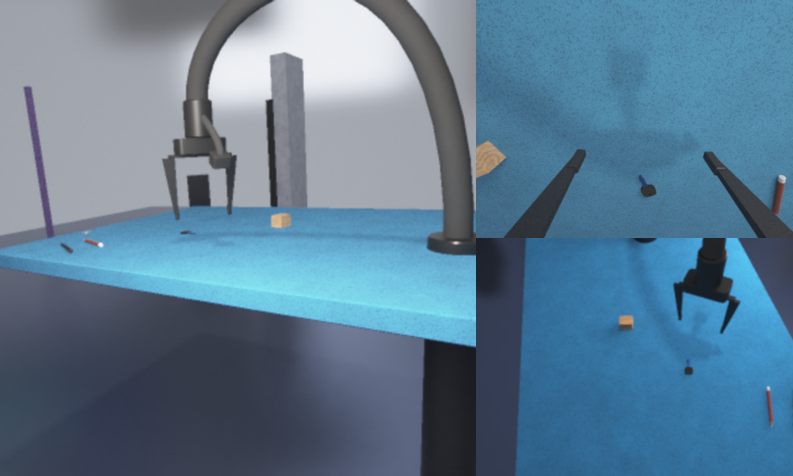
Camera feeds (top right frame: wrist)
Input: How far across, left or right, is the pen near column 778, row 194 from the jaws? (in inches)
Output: Right: 8.0 in
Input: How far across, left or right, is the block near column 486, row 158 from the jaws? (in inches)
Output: Left: 7.0 in
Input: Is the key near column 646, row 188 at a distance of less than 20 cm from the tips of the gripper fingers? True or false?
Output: True
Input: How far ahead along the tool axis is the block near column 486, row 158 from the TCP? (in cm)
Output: Approx. 3.1 cm
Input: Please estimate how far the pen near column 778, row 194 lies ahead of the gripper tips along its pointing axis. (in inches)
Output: Approx. 1.8 in
